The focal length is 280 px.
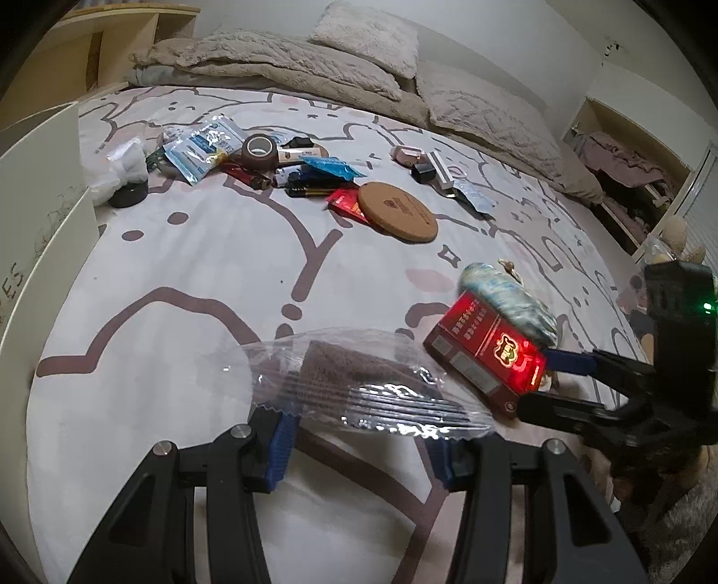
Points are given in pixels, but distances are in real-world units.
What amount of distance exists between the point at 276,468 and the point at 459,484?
0.054m

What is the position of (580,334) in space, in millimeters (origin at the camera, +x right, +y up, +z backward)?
(294, -35, -270)

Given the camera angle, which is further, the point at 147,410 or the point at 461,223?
the point at 461,223

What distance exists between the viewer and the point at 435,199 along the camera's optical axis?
1.167 ft

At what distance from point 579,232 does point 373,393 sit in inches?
33.87

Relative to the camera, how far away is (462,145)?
2.214 ft

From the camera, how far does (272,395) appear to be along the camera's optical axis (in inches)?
2.83

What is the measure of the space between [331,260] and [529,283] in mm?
249

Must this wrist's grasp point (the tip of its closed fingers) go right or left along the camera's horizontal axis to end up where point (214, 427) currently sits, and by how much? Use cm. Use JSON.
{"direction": "left", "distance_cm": 6.9}

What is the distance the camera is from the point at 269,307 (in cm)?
16.9

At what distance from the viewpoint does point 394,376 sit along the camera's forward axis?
8.2 cm

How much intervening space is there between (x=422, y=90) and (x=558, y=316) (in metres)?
0.896

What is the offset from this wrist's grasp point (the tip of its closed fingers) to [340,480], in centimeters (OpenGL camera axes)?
(-0.7, -5.0, 1.5)

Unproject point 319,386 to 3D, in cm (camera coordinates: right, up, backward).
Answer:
(-1.0, -2.2, -7.5)

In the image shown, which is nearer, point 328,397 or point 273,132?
point 328,397

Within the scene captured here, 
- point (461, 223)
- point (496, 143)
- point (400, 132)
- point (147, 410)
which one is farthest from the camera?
point (496, 143)

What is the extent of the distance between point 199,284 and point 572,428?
23.3cm

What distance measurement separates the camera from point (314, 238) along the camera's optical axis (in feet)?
0.739

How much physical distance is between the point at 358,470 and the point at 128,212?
279 mm

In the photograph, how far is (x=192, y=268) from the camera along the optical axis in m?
0.166

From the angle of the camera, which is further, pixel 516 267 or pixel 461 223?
pixel 461 223

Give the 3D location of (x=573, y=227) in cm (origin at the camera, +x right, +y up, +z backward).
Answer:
(64.0, 23.5, -59.6)

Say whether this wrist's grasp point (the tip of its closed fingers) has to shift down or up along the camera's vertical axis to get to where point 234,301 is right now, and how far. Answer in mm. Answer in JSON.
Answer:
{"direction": "up", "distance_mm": 38}

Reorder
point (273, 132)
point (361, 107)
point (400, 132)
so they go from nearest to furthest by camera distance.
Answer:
point (273, 132), point (400, 132), point (361, 107)

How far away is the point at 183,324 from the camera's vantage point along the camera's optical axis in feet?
0.456

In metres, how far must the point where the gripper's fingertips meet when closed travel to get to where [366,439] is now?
0.036

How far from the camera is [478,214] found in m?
0.380
